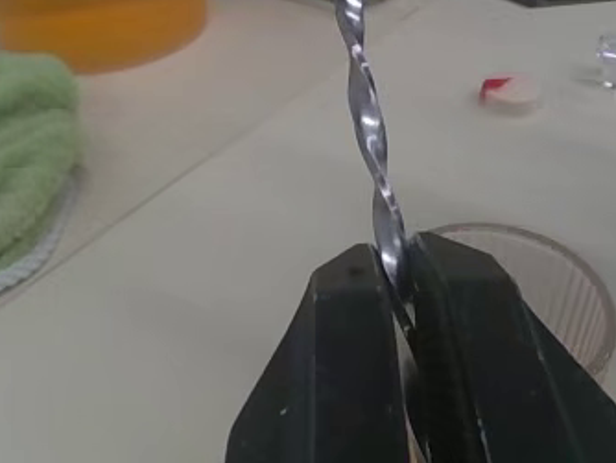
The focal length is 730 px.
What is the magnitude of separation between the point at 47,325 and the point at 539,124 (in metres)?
0.293

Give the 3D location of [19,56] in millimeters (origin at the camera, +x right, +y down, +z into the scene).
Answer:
(-155, -94, 392)

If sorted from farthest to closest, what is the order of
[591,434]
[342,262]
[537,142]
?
[537,142] > [342,262] > [591,434]

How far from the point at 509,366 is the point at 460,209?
0.312 m

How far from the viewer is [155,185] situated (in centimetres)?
40.6

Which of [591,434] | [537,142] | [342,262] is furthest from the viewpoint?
[537,142]

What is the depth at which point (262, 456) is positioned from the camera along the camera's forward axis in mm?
64

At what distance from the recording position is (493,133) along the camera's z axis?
0.425m

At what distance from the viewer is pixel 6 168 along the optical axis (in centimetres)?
35.2

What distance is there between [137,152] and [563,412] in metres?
0.393

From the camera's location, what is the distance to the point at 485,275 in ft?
0.257

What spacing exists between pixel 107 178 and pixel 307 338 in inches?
14.22

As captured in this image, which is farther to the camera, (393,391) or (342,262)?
(342,262)

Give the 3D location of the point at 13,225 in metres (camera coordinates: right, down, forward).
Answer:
(-0.138, -0.003, 0.347)

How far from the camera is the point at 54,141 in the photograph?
369 millimetres

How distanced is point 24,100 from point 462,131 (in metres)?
0.243

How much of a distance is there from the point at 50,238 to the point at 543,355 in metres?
0.339

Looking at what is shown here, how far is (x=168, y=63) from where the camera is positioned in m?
0.516

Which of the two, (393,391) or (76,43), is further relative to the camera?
(76,43)

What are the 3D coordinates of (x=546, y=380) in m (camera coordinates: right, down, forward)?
(0.022, 0.013, 0.066)

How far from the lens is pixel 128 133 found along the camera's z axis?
1.471ft

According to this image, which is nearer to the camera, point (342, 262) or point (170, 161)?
point (342, 262)

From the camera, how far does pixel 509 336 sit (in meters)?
0.069
